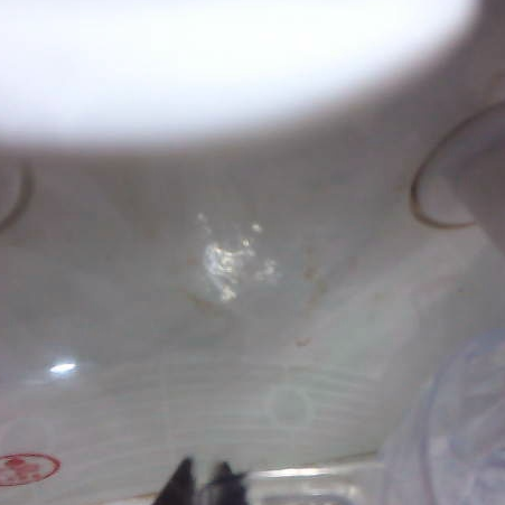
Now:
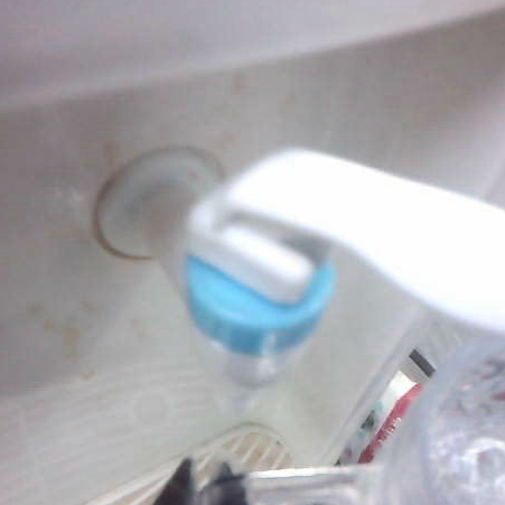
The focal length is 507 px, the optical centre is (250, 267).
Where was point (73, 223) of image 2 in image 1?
[404, 161]
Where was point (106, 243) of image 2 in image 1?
[415, 195]
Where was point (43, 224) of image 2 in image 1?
[379, 153]
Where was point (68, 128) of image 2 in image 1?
[476, 40]
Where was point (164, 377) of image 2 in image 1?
[356, 370]
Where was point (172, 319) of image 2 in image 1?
[407, 307]
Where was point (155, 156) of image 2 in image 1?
out of view
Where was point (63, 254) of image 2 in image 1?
[372, 195]
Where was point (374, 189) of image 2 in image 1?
out of view
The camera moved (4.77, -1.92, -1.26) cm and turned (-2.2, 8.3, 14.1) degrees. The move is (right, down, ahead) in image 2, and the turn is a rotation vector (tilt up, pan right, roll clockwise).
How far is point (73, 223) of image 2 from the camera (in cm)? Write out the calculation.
Same point in image 1: (404, 161)
Lens distortion: small
Corrected for the turn = (404, 161) rotated by (2.2, -8.3, -14.1) degrees = (297, 119)
Shift in x = 297 - 73 = 224 px
Pixels from centre = 297 - 250 = 47 px
Depth = (focal length × move right - pixels from centre × move ahead) / shift = (507 × 4.77 - 47 × (-1.26)) / 224 = (2418.39 - (-59.22)) / 224 = 2477.61 / 224 = 11.1 cm
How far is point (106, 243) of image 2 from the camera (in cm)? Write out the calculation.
Same point in image 1: (415, 195)
Lens distortion: small
Corrected for the turn = (415, 195) rotated by (2.2, -8.3, -14.1) degrees = (315, 150)
Shift in x = 315 - 106 = 209 px
Pixels from centre = 315 - 250 = 65 px
Depth = (focal length × move right - pixels from centre × move ahead) / shift = (507 × 4.77 - 65 × (-1.26)) / 209 = (2418.39 - (-81.9)) / 209 = 2500.29 / 209 = 12.0 cm
